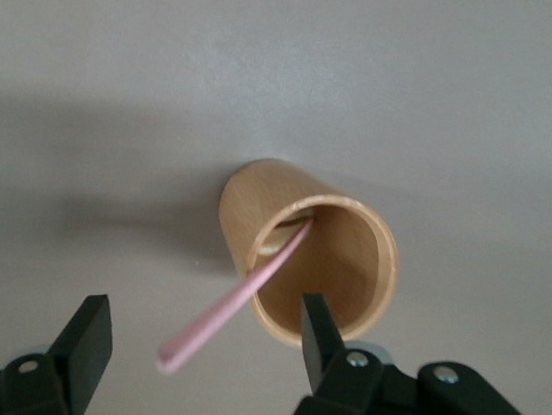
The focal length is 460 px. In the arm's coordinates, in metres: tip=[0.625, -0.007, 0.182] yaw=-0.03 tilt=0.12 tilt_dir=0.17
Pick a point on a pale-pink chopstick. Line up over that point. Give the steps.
Pale-pink chopstick: pixel (233, 309)
Where the gripper would land: (190, 206)
Error right in the image ≈ 0.012 m
Error up in the image ≈ -0.013 m
Image right, in the arm's axes = (cos(yaw), sin(yaw)) = (cos(-0.03), sin(-0.03)) = (1.000, -0.030)
Image up, in the arm's axes = (-sin(yaw), cos(yaw)) = (0.030, 1.000)
Move = error right × image right + error up × image up = 0.012 × (1.000, -0.030) + (-0.013) × (0.030, 1.000) = (0.012, -0.013) m
New position = tip + move = (0.625, -0.007) + (0.012, -0.013) = (0.637, -0.020) m
Distance to move = √(0.012² + (-0.013)²) = 0.018 m
Already lined up (within 0.02 m)? 0.018 < 0.02, so yes
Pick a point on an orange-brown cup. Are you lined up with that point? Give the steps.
Orange-brown cup: pixel (327, 268)
Where the gripper would land: (190, 206)
Error right in the image ≈ 0.081 m
Error up in the image ≈ -0.028 m
Image right, in the arm's axes = (cos(yaw), sin(yaw)) = (cos(-0.03), sin(-0.03)) = (1.000, -0.030)
Image up, in the arm's axes = (-sin(yaw), cos(yaw)) = (0.030, 1.000)
Move = error right × image right + error up × image up = 0.081 × (1.000, -0.030) + (-0.028) × (0.030, 1.000) = (0.080, -0.030) m
New position = tip + move = (0.625, -0.007) + (0.080, -0.030) = (0.705, -0.037) m
Distance to move = √(0.080² + (-0.030)²) = 0.085 m
Lined up (within 0.02 m)? 0.085 ≥ 0.02, so no
